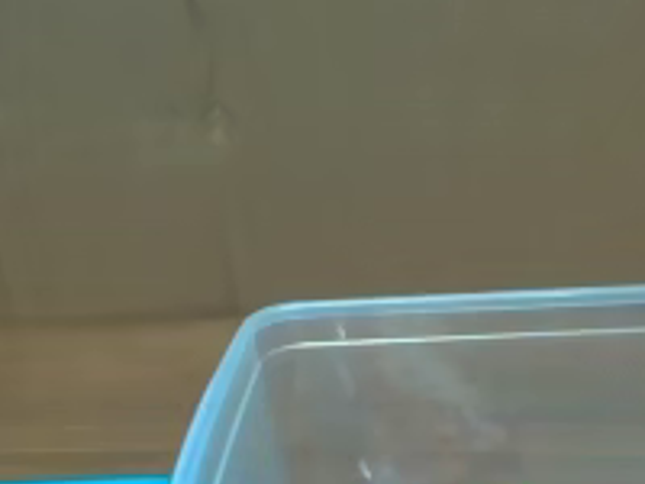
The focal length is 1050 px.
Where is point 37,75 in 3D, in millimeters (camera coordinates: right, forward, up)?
(-160, 609, 92)

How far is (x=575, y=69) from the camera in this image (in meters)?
0.569

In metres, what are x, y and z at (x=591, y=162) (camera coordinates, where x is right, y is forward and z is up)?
(0.150, 0.586, 0.043)

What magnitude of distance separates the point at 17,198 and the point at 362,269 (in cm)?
21.0

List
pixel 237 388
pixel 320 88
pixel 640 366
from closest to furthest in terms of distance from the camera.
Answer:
1. pixel 237 388
2. pixel 640 366
3. pixel 320 88

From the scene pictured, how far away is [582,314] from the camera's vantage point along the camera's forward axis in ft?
1.268

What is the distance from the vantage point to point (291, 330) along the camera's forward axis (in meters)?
0.397

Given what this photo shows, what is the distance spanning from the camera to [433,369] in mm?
398

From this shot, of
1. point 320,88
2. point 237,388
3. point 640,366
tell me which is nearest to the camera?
point 237,388

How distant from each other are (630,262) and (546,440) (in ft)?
0.752

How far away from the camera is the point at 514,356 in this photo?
394mm

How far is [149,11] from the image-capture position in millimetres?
588

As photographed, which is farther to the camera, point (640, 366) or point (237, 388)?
point (640, 366)

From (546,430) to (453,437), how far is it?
37 millimetres

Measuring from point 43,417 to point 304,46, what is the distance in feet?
0.795

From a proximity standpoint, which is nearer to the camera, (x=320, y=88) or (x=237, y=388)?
(x=237, y=388)

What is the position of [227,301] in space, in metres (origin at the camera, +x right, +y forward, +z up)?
(-0.058, 0.647, -0.038)

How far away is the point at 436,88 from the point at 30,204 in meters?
0.252

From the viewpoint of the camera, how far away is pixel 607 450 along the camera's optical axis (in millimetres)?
403

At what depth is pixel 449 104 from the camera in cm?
58.4

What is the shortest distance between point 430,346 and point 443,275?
0.230 m

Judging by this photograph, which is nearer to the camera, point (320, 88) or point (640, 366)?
point (640, 366)

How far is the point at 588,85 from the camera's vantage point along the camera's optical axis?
0.570 m
